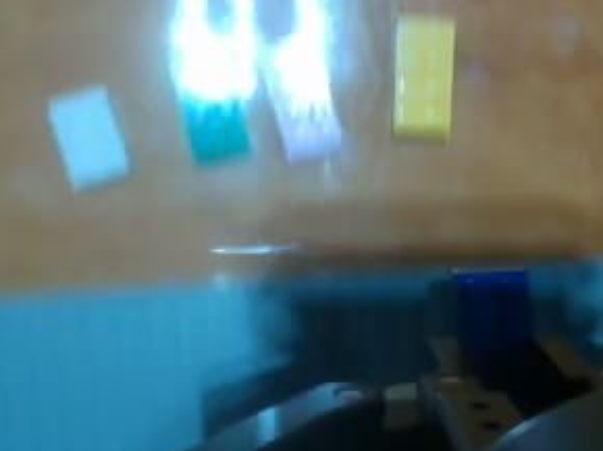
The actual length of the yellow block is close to four centimetres.
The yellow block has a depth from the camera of twenty-six centimetres.
